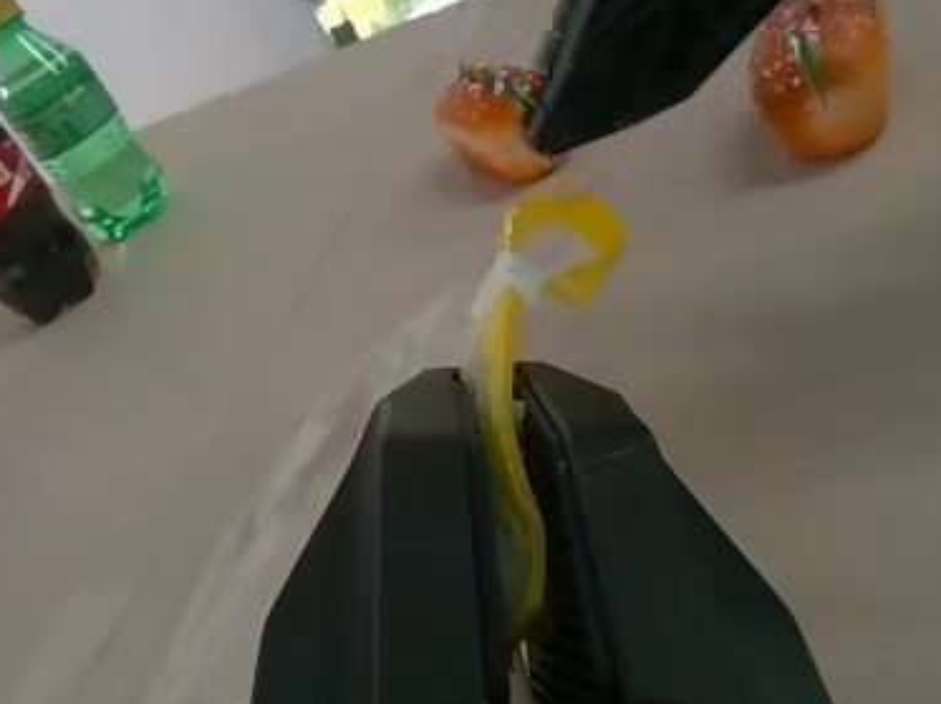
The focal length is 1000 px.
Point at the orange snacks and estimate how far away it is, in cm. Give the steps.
Location: (821, 59)
Opposite edges: (745, 70), (886, 64)
Size in pixels = sqrt((886 - 745)^2 + (70 - 64)^2) = 141 px
True size: about 4.0 cm
Depth = focal length * true size / size in pixels = 1000 * 4.0 / 141 = 28.4 cm
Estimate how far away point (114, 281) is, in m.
0.571
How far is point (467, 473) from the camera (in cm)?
7.2
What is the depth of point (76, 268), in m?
0.575
